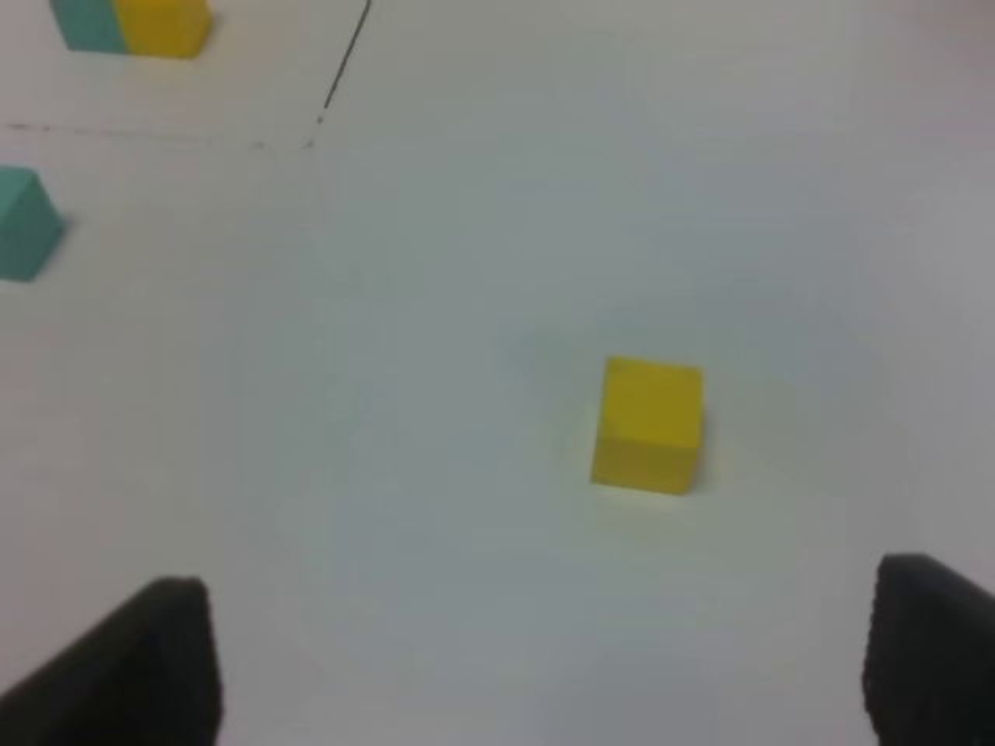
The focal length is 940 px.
### If a finger tracing straight across the picture must touch the yellow cube at (647, 446) before the teal cube at (28, 221), does it start from the right or left?
right

### Which way would a fan aimed from the teal cube at (28, 221) at the yellow cube at (647, 446) push the air, left or right as seen by the camera?
right

### Suppose a haze effect is added that grows stronger toward the top of the picture; which of the teal cube at (28, 221) or the yellow cube at (647, 446) looks hazier?
the teal cube

